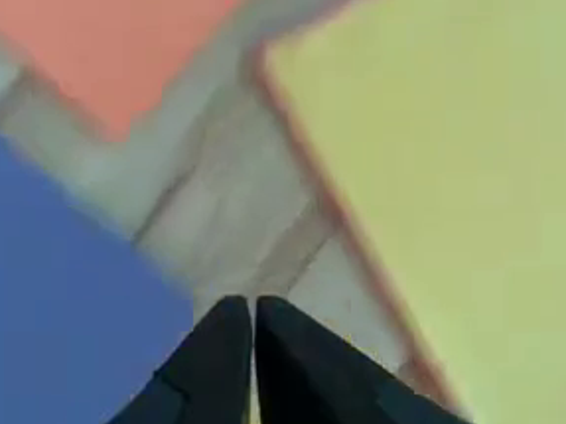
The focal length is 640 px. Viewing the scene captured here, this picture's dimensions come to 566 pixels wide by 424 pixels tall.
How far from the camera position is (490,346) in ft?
1.102

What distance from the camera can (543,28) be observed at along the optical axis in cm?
35.5

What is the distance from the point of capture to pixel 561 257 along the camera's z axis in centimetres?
35.6

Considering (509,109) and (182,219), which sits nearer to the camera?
(182,219)

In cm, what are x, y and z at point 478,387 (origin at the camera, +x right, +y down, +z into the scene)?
(9.6, 8.8, 33.2)

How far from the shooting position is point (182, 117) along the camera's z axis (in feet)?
0.900

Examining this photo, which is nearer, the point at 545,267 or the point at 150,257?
the point at 150,257

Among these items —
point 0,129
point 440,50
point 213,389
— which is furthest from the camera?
point 440,50

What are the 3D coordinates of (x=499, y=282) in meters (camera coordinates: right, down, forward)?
(0.108, 0.036, 0.340)

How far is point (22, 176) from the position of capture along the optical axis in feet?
0.802

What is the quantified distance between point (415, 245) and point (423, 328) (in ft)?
0.132

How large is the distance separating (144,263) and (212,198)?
0.041m

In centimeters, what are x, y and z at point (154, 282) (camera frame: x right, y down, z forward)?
(-5.5, 3.0, 26.5)

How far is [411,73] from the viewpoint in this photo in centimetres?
32.2

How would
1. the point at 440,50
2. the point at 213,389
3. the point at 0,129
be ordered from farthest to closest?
the point at 440,50, the point at 0,129, the point at 213,389

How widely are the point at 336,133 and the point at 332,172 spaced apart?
1.9 cm

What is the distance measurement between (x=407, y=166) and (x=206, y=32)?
0.381ft

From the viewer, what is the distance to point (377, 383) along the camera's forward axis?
0.074 meters

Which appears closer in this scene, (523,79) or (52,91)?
(52,91)

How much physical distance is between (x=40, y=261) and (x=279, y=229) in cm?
10.6

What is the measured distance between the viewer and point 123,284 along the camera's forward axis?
0.851 feet

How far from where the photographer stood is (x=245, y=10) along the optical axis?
0.943 ft

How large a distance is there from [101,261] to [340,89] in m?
0.136
